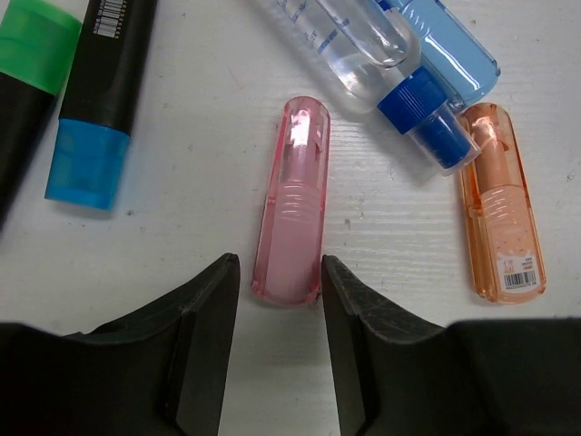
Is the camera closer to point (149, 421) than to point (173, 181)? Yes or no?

Yes.

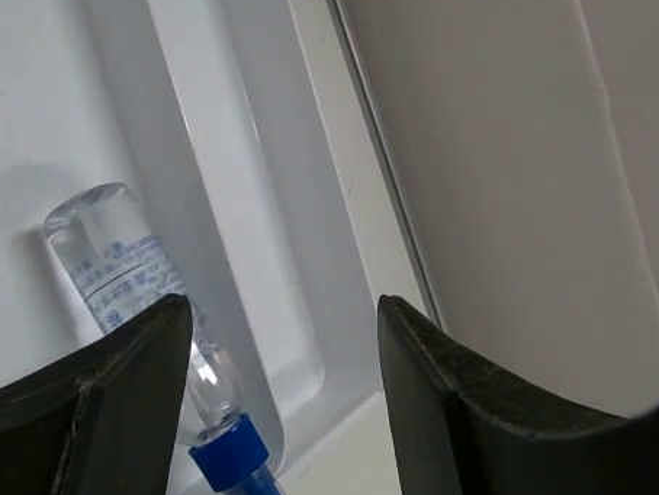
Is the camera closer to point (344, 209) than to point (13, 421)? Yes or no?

No.

